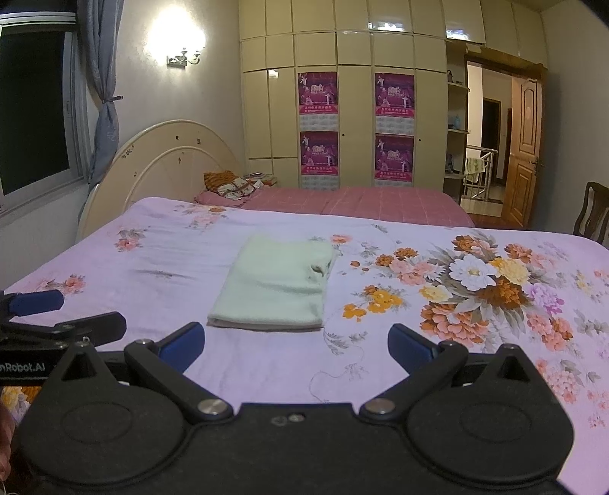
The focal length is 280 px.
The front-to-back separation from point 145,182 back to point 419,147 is 98 cm.
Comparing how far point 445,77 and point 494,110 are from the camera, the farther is point 494,110.
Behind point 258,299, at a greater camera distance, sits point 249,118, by 217 cm.
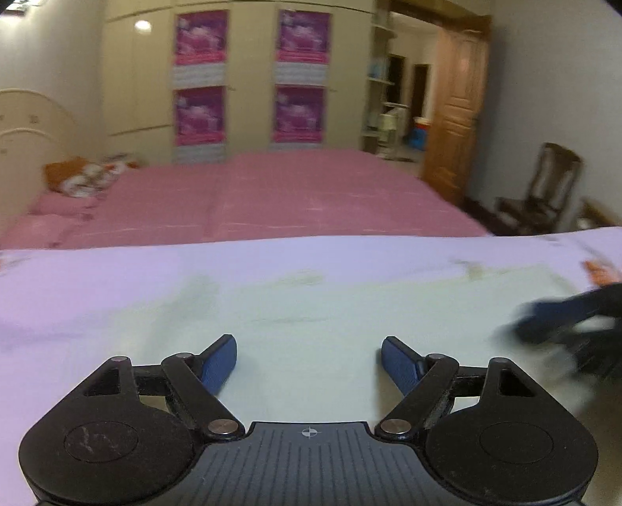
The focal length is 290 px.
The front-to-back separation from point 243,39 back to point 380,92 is 78 cm.
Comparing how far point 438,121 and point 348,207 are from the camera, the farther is point 438,121.
